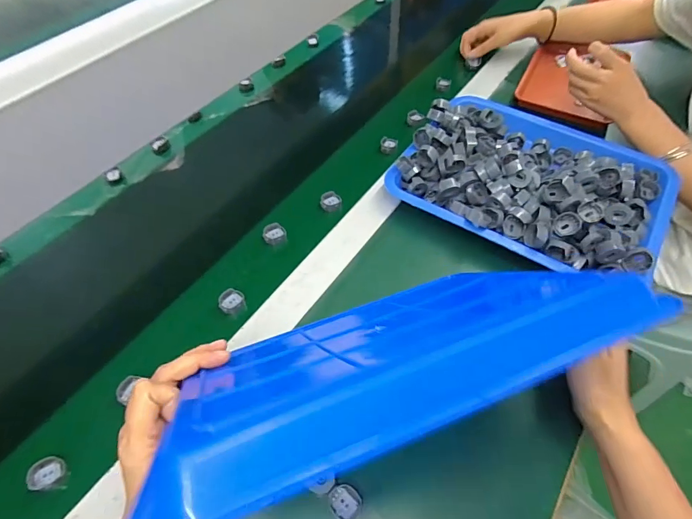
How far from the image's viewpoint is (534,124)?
0.611 m

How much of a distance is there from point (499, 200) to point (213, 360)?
1.213 feet

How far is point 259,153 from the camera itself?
146.3 centimetres

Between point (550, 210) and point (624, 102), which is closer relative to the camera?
point (550, 210)

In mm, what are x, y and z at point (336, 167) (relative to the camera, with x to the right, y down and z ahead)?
(-15, -140, 619)

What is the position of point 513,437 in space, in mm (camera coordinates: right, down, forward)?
(175, 187, 427)

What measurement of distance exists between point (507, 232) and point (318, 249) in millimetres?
234

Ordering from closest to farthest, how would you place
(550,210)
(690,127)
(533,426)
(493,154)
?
1. (533,426)
2. (550,210)
3. (493,154)
4. (690,127)

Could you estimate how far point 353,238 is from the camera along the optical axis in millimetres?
529

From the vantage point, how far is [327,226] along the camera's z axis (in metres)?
0.562

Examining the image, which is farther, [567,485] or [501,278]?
[567,485]

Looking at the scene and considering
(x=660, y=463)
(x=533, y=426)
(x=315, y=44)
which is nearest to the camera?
(x=660, y=463)

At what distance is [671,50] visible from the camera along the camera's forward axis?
71.6cm

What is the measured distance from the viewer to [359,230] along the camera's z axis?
534 mm

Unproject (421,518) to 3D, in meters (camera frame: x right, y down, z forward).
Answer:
(0.082, 0.281, 0.443)

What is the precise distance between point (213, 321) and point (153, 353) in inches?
2.73

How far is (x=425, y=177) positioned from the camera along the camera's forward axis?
1.790 ft

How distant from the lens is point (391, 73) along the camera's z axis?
4.393ft

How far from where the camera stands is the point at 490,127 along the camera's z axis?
23.43 inches

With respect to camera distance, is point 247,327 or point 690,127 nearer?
point 247,327

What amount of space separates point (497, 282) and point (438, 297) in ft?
0.168

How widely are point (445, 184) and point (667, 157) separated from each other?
0.325m

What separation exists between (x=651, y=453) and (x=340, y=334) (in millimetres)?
271
